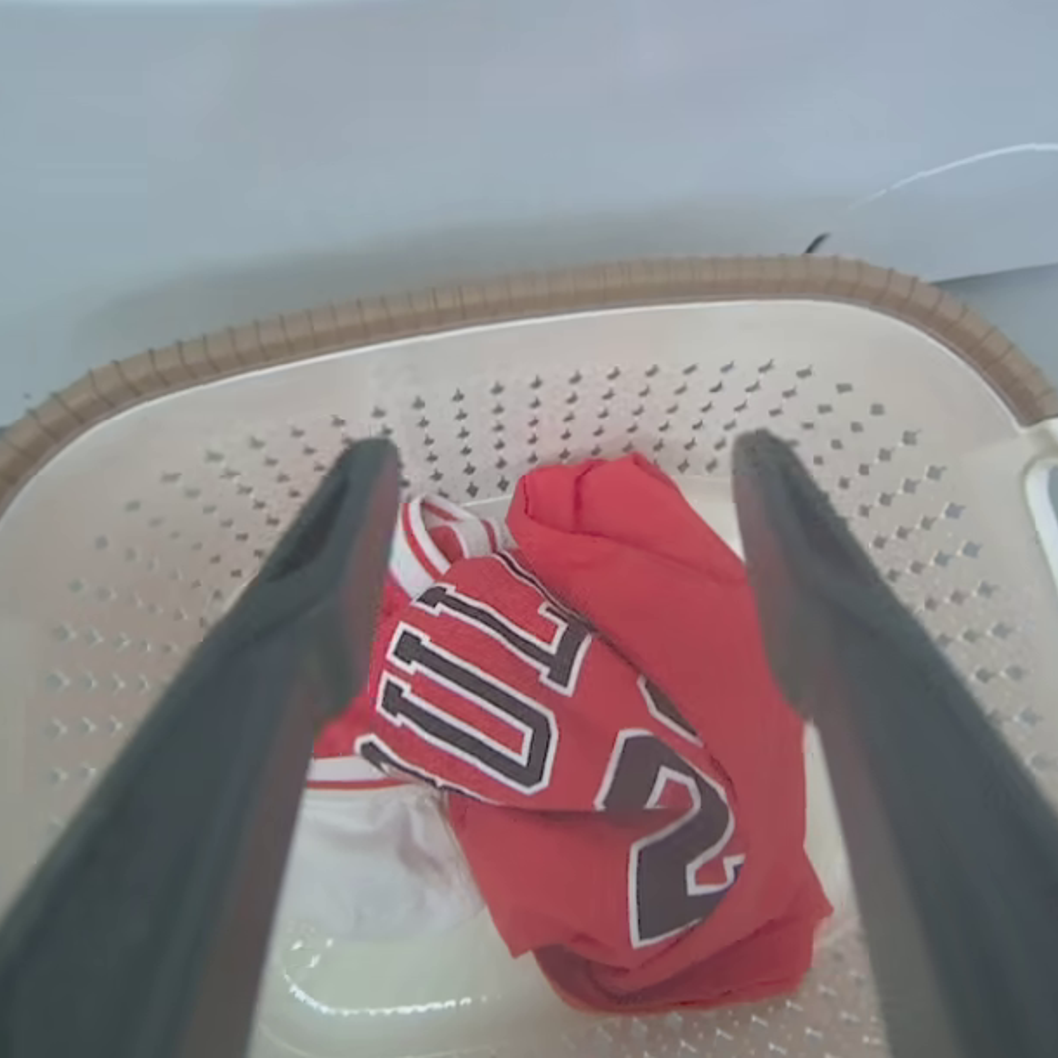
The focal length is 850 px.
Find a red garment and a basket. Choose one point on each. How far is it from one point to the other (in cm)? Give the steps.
Red garment: pixel (626, 791), depth ≈ 26.1 cm
Basket: pixel (125, 505), depth ≈ 25.7 cm
Difference in the image plane ≈ 17.6 cm
Depth difference = 26.1 - 25.7 = 0.4 cm
Straight-line distance = √(difference in the image plane² + depth difference²) = √(17.6² + 0.4²) = 17.6 cm
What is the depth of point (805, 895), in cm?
29.8
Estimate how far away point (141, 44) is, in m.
0.170
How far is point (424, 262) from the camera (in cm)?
27.2
